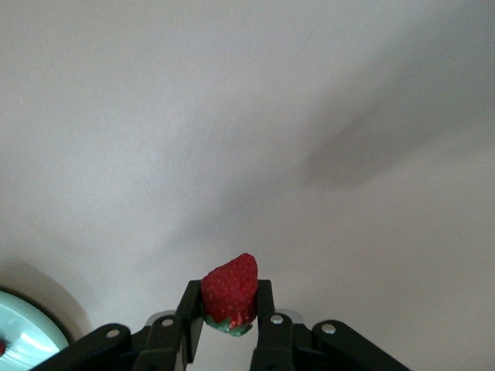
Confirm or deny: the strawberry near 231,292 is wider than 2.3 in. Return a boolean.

false

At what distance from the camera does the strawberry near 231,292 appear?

0.14 m

